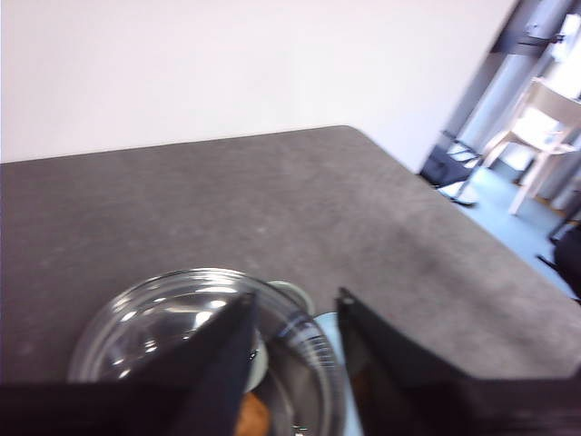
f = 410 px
What translation of the gripper, in its own frame, lands the fingertips on the lid at (163, 317), in cm?
12.8 left, 15.6 down, 22.4 forward

